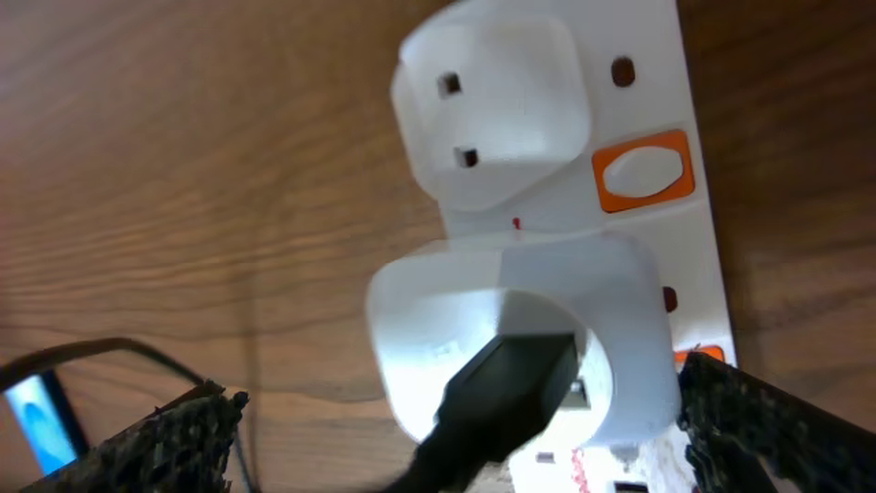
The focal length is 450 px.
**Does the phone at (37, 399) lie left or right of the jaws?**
Easy: left.

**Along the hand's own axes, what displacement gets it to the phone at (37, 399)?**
The gripper should go 28.8 cm left, 16.3 cm down and 17.0 cm forward.

